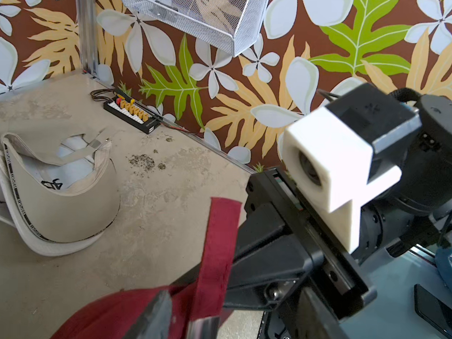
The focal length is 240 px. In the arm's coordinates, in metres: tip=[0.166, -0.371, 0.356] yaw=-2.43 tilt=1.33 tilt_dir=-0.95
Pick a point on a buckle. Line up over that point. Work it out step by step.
Buckle: pixel (200, 336)
Going straight down, the gripper lands at: (208, 338)
Gap right in the image: about -0.004 m
Gap up in the image: about 0.001 m
Image right, in the arm's axes = (cos(yaw), sin(yaw)) = (cos(-2.43), sin(-2.43)) = (-0.757, -0.653)
Image up, in the arm's axes = (-sin(yaw), cos(yaw)) = (0.653, -0.757)
Move = gap right * image right + gap up * image up = -0.004 * (-0.757, -0.653) + 0.001 * (0.653, -0.757) = (0.004, 0.002) m
Goal = tip + move = (0.166, -0.371) + (0.004, 0.002) = (0.170, -0.369) m
Distance to move = sqrt(0.004^2 + 0.002^2) = 0.004 m
Lined up already (within 0.02 m)? 0.004 < 0.02, so yes
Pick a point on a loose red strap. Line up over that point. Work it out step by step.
Loose red strap: pixel (219, 247)
Going straight down, the gripper lands at: (208, 338)
Gap right in the image: about -0.006 m (as if seen from straight overhead; perspective puts the point's pixel right of the landing spot)
Gap up in the image: about 0.028 m
Image right, in the arm's axes = (cos(yaw), sin(yaw)) = (cos(-2.43), sin(-2.43)) = (-0.757, -0.653)
Image up, in the arm's axes = (-sin(yaw), cos(yaw)) = (0.653, -0.757)
Move = gap right * image right + gap up * image up = -0.006 * (-0.757, -0.653) + 0.028 * (0.653, -0.757) = (0.023, -0.017) m
Goal = tip + move = (0.166, -0.371) + (0.023, -0.017) = (0.189, -0.388) m
Distance to move = sqrt(0.023^2 + (-0.017)^2) = 0.029 m
Lined up already (within 0.02 m)? 0.029 >= 0.02, so no
